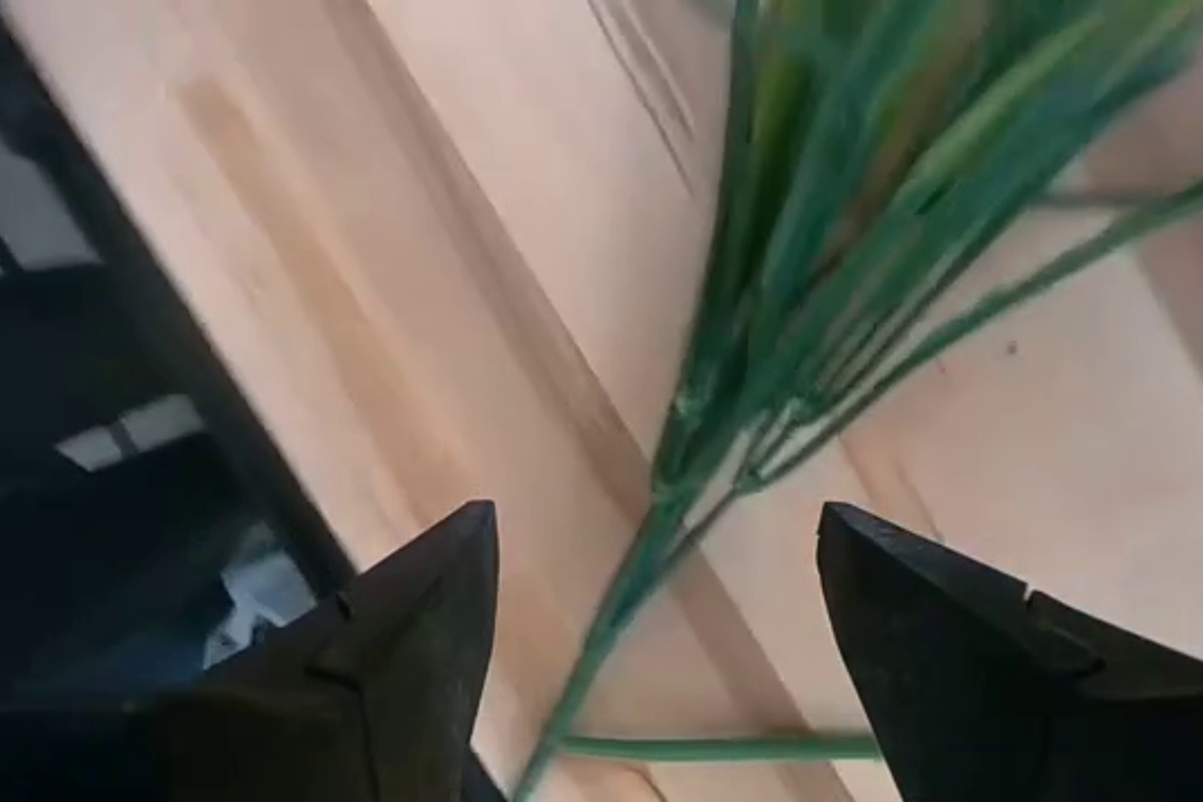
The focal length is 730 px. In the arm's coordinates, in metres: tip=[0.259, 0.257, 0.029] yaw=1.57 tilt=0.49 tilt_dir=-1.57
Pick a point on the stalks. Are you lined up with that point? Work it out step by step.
Stalks: pixel (769, 357)
Going straight down, the gripper lands at: (742, 444)
Error right in the picture ≈ 0.004 m
Error up in the picture ≈ 0.018 m
Picture right, in the arm's axes = (cos(yaw), sin(yaw)) = (cos(1.57), sin(1.57)) = (0.001, 1.000)
Picture up, in the arm's axes = (-sin(yaw), cos(yaw)) = (-1.000, 0.001)
Move = error right × picture right + error up × picture up = 0.004 × (0.001, 1.000) + 0.018 × (-1.000, 0.001) = (-0.018, 0.004) m
Goal = tip + move = (0.259, 0.257) + (-0.018, 0.004) = (0.241, 0.261) m
Distance to move = √((-0.018)² + 0.004²) = 0.018 m
Lined up (within 0.02 m)? 0.018 < 0.02, so yes
